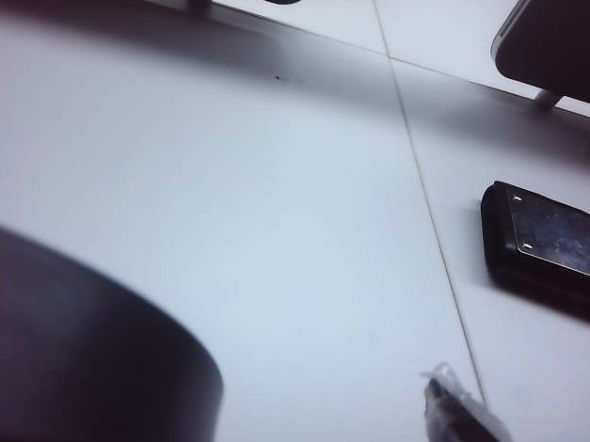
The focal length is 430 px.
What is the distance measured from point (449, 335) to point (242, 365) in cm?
12.5

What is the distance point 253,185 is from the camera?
28.4cm

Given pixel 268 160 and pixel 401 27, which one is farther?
pixel 401 27

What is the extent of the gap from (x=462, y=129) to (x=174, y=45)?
10.75 inches

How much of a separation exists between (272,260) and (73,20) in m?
0.262

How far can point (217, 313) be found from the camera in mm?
219

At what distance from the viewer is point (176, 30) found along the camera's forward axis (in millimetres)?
376

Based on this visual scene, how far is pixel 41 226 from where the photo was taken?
0.731ft

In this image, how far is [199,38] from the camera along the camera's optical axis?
1.244 feet

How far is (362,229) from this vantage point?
0.287m

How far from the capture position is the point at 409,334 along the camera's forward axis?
0.804ft

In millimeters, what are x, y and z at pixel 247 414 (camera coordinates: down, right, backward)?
(86, -21, -192)

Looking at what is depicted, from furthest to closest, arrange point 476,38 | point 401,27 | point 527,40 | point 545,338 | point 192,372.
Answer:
point 476,38 > point 401,27 > point 527,40 > point 545,338 > point 192,372

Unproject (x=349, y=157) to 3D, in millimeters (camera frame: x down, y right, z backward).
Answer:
(-50, 43, -333)

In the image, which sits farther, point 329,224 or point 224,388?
point 329,224

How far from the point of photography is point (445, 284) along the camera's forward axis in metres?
0.277

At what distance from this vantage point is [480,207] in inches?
13.40

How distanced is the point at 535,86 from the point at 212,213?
410 millimetres

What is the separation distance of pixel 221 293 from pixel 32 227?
10.2 centimetres

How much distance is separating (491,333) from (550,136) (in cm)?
29.1

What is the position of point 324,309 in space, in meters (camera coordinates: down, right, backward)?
(0.050, 0.016, -0.239)

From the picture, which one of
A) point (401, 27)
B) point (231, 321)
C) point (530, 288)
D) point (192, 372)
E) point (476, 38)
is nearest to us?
point (192, 372)

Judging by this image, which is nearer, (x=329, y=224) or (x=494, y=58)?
(x=329, y=224)
